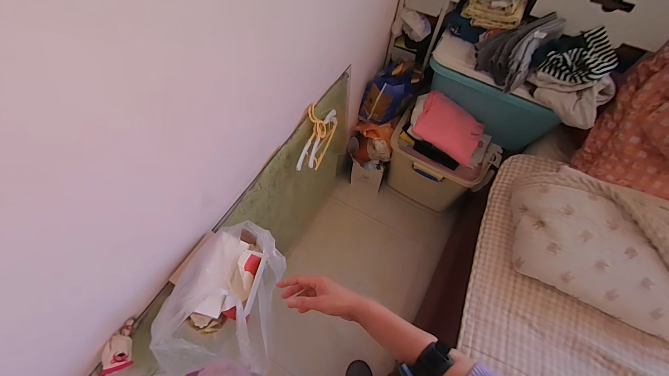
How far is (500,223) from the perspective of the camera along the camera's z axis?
1.017 m

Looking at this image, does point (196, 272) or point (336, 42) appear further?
point (336, 42)

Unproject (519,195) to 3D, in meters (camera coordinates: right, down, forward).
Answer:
(0.625, 0.025, 0.965)

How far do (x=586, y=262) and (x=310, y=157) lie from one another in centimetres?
85.4

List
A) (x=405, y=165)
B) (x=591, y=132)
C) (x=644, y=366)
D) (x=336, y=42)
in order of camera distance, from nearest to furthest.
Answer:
(x=644, y=366) < (x=591, y=132) < (x=336, y=42) < (x=405, y=165)

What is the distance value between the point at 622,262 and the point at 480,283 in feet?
1.189

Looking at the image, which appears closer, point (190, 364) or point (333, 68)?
point (190, 364)

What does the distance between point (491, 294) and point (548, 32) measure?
0.843 metres

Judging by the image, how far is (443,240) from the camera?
1.432 meters

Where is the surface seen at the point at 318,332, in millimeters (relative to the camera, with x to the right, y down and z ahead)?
(-76, 679, 1346)

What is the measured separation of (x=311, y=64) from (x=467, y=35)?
63.0 centimetres

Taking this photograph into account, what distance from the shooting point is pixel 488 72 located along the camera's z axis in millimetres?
1007

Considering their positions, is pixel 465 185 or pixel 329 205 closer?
pixel 465 185

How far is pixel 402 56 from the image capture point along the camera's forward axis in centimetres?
130.8

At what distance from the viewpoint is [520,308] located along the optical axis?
2.889 feet

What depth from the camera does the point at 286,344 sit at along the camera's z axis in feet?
4.299

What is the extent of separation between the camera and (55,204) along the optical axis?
54.2 centimetres

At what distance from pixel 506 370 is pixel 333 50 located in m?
1.288

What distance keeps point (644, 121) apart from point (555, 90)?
0.764 feet

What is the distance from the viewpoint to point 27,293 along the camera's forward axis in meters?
0.669

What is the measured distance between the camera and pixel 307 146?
89.6 centimetres

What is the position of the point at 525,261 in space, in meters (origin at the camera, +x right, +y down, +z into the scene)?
(0.594, 0.229, 0.888)

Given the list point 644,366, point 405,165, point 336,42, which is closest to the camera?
point 644,366
